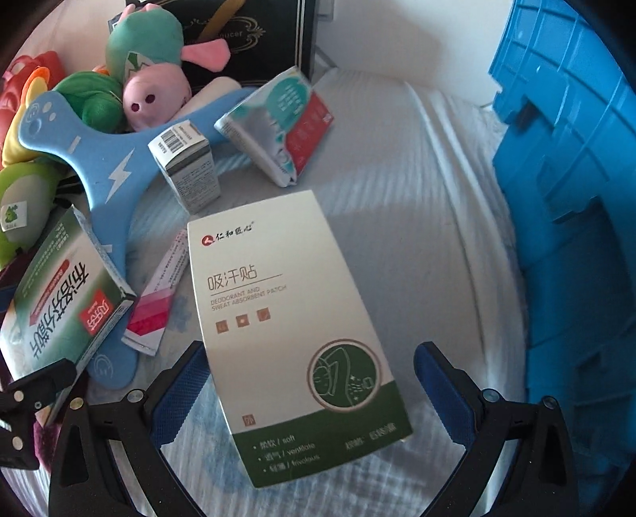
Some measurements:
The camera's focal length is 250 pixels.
Has the point at (x=412, y=455) got more than 0.3 m of space between it and the camera? Write 1 for yes and 0 for no. Answer: 0
Tell me the distance between the point at (x=301, y=362) and the point at (x=360, y=438). Roughly is fine. Answer: 0.04 m
How distant is the point at (x=412, y=455) from the point at (x=159, y=252)? Roughly is fine. Answer: 0.21 m
Is the point at (x=159, y=252) in excess of 0.08 m from the lens? Write 1 for yes and 0 for no. Answer: 1
What's the depth of the point at (x=175, y=401) in this frame? Roughly is fine. Answer: 0.07 m
In this picture, how far from the camera is the point at (x=301, y=362)? Roughly is fine. Answer: 0.10 m
